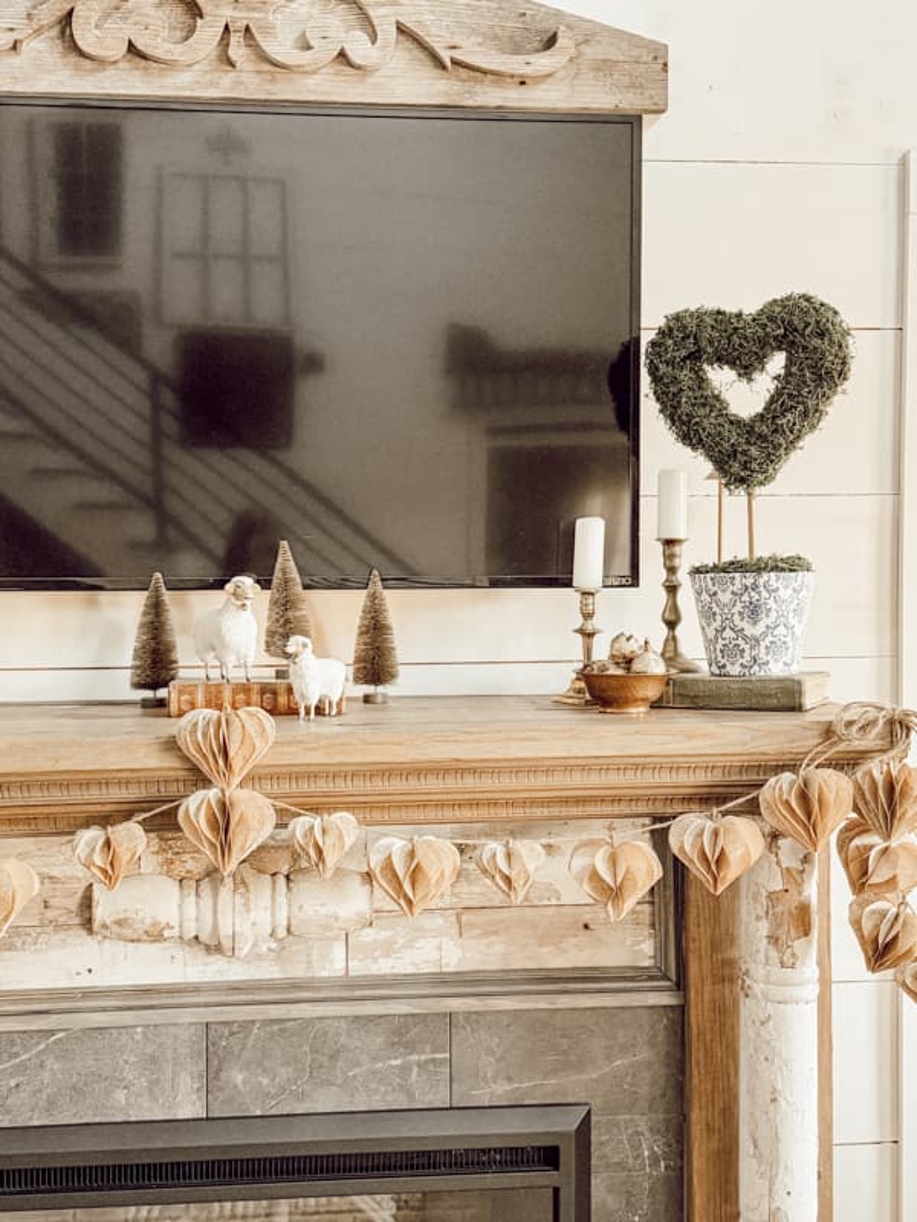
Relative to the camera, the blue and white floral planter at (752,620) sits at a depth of 2.2m.
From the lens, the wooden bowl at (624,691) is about 2.2m away.
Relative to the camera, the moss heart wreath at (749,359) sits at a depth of 2.2m.
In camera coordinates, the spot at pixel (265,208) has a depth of 2.4m.
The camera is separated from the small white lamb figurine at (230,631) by 2.2m.
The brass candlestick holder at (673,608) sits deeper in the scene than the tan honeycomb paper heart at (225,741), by 0.3m.
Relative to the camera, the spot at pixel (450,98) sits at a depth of 2.4m.
